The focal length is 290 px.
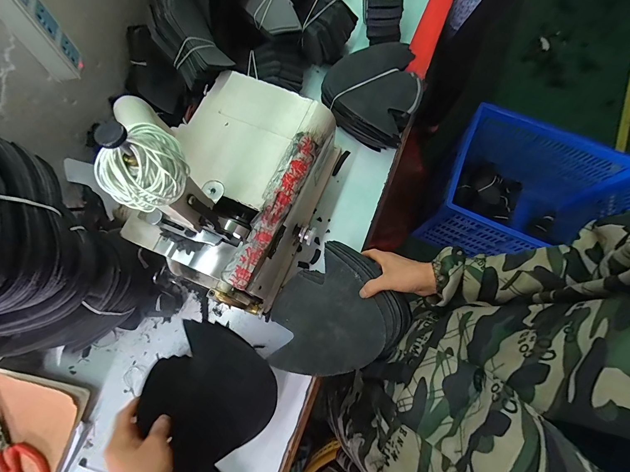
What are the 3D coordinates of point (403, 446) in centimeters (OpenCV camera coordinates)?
(9.0, 21.5, 30.1)

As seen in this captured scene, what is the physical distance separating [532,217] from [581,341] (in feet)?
4.66

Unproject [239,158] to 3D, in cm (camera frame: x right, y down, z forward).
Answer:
(-12.4, -12.7, 48.4)

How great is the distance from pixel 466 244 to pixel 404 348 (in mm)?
941

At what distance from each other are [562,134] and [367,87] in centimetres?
91.3

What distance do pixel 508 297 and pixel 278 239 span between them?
0.33 metres

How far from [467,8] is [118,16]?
946 mm

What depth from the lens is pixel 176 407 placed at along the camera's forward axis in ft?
1.33

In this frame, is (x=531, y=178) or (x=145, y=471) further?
(x=531, y=178)

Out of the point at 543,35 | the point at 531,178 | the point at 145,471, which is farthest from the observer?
the point at 543,35

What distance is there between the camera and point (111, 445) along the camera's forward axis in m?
0.33

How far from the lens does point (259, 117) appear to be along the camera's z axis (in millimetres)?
497

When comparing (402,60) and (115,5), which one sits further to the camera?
(402,60)

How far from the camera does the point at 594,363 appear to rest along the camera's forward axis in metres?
0.19

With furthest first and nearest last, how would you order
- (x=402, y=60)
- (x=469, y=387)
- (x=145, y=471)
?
(x=402, y=60) > (x=145, y=471) > (x=469, y=387)

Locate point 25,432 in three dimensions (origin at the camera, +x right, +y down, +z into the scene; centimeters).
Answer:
(-46.1, 31.4, 46.9)

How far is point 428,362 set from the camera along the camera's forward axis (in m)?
0.31

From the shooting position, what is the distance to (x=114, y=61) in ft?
1.76

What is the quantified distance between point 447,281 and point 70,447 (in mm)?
639

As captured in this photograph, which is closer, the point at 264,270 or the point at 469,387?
the point at 469,387

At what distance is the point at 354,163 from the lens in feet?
2.11

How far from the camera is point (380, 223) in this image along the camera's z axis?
4.410 ft

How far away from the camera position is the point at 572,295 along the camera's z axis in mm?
291
